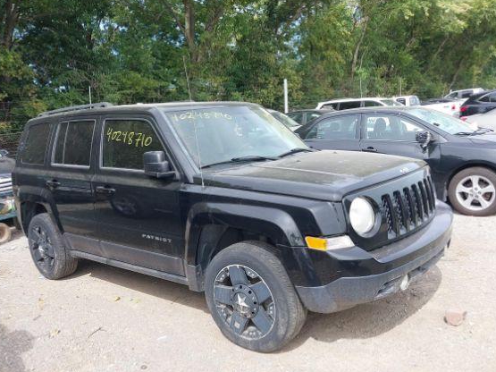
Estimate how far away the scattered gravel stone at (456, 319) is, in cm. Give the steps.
Endpoints: (443, 318), (465, 318)
Actual size ≈ 17.1 cm
Apparent size = 465 - 443 = 22 px
Focal length ≈ 480 px
Depth = focal length × actual size / apparent size = 480 × 17.1 / 22 = 373.1 cm
